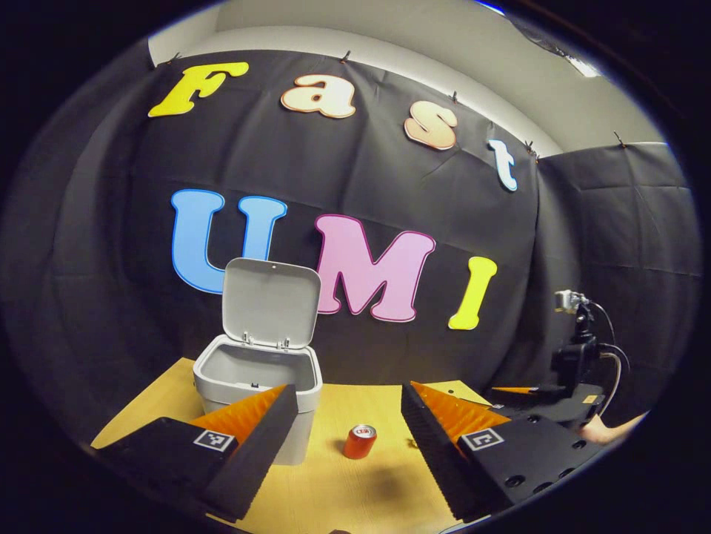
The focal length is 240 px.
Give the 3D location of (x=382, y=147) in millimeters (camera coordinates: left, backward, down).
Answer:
(-81, -607, -394)

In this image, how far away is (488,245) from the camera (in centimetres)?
70.8

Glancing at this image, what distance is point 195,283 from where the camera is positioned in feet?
1.753

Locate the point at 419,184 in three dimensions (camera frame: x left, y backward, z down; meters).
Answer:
(-0.190, -0.643, -0.277)

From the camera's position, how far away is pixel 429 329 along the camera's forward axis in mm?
718

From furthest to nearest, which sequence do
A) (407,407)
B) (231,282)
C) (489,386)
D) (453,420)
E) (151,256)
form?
(489,386)
(151,256)
(231,282)
(407,407)
(453,420)

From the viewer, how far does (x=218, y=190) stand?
1.676 ft

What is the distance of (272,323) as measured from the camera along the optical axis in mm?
437

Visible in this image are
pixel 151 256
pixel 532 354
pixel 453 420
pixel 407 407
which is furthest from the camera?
pixel 532 354

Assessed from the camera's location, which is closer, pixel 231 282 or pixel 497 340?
pixel 231 282

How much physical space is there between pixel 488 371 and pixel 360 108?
1.216m

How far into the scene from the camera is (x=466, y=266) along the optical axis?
2.309ft

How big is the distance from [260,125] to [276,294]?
20.77 inches

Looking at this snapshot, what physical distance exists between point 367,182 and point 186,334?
2.449 feet

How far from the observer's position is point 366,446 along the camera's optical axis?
35.5 centimetres

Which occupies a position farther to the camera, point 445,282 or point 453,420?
point 445,282

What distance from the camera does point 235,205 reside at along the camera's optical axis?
1.747ft

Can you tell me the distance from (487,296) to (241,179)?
0.876m

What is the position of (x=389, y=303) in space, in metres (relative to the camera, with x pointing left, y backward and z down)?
(-0.101, -0.675, 0.121)

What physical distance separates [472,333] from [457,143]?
753 mm

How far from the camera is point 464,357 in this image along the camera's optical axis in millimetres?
767

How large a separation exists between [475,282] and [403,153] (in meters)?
0.518

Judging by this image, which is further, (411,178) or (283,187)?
(411,178)
